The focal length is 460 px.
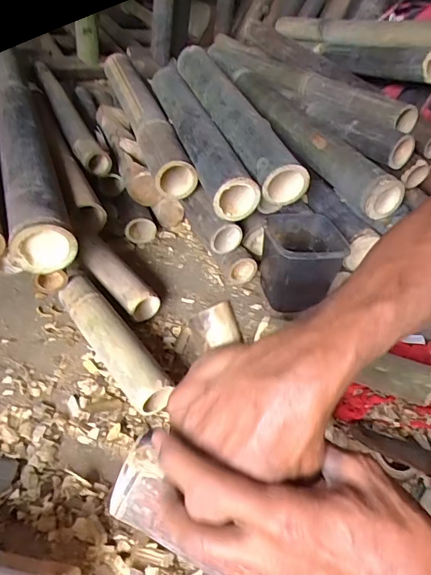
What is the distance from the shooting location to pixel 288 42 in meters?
1.097

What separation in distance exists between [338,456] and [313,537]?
5.3cm

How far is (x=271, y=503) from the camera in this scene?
246 mm

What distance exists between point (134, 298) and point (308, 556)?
46.4 centimetres

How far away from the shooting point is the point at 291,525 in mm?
240

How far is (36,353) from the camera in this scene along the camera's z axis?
616mm

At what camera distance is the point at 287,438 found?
0.833 feet

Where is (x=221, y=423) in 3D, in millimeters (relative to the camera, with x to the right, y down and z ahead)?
(4, 80, 270)

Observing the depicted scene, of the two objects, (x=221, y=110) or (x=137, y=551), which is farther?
(x=221, y=110)

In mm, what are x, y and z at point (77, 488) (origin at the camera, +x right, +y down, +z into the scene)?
(-143, 208, 473)

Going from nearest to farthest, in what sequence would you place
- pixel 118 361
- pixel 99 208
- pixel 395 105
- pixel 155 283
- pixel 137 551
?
pixel 137 551 < pixel 118 361 < pixel 99 208 < pixel 155 283 < pixel 395 105

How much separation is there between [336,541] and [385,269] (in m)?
0.155

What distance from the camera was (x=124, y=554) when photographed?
1.443ft

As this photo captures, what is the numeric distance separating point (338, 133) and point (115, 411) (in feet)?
2.105

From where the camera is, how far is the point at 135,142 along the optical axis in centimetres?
85.5

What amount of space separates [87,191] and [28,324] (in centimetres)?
21.2

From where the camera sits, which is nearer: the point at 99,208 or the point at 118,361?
the point at 118,361

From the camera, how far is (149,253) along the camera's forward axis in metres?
0.814

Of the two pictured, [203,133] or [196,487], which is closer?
[196,487]

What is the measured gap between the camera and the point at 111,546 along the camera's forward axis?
442 millimetres

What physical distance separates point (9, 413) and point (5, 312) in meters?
0.176

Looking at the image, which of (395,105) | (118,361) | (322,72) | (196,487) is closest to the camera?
(196,487)

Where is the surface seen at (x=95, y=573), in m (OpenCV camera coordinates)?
(-0.112, 0.267, 0.425)
